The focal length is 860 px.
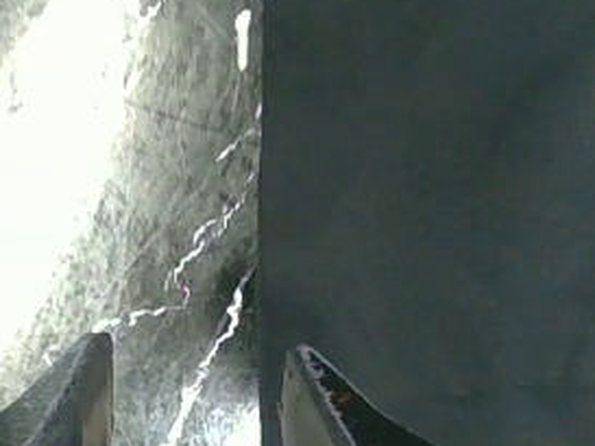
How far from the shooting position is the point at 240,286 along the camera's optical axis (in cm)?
18.0

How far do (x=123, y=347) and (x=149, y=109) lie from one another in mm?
52

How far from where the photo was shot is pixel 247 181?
17.6 centimetres

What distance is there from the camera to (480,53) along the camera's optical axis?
0.17 metres

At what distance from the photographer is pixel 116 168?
0.18 m

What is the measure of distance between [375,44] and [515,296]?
0.06m

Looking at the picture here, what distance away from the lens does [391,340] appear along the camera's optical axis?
178 mm

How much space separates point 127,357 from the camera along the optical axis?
0.18 metres

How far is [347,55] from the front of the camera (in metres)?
0.17

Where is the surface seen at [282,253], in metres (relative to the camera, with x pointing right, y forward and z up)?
(-0.003, 0.178, -0.006)

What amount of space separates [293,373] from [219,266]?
0.05m

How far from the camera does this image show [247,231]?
0.18 metres

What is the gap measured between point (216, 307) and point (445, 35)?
7.1cm

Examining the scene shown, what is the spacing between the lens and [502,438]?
0.18 metres

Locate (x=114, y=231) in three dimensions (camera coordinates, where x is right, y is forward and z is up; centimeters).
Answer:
(-3.9, 18.0, -0.2)

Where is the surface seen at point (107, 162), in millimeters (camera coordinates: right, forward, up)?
(-40, 178, 13)

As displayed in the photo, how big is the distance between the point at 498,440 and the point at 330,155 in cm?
6.8
